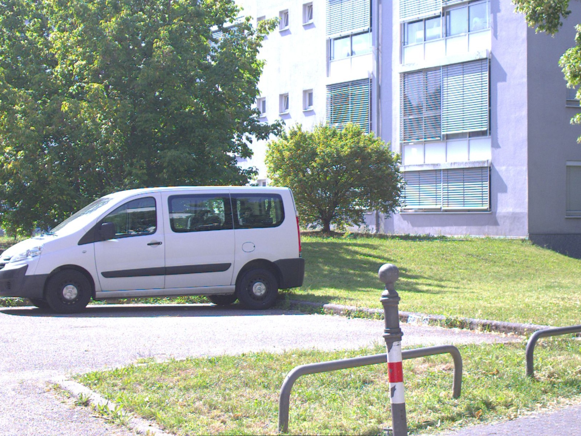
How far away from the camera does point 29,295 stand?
713 inches

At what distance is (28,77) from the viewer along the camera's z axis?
28228mm

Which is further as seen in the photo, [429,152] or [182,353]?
[429,152]

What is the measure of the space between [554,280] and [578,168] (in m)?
9.69

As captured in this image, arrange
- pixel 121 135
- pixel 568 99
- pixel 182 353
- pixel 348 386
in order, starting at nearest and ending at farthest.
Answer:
pixel 348 386
pixel 182 353
pixel 121 135
pixel 568 99

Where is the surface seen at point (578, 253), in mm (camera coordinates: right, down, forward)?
(7965, 977, 34478)

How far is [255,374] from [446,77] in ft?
94.3

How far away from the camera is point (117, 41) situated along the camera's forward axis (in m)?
25.7

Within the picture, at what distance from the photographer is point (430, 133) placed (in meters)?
38.5

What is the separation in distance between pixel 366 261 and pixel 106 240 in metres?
9.10

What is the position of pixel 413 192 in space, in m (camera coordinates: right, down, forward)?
(3.44, -0.72, 34.97)

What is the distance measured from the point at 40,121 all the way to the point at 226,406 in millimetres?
18280

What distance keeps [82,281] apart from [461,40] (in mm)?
21293

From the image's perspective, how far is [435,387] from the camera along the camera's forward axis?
31.2ft

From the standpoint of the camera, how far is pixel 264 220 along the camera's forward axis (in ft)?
65.3

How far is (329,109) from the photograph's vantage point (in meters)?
43.5

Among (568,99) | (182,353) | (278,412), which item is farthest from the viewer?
(568,99)

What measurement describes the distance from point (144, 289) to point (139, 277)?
20 cm

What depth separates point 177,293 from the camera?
18877mm

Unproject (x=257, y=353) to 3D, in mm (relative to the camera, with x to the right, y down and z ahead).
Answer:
(-324, 1324, 12277)

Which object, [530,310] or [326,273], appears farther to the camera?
[326,273]

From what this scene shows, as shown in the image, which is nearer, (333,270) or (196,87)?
(333,270)

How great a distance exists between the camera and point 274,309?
1951 cm
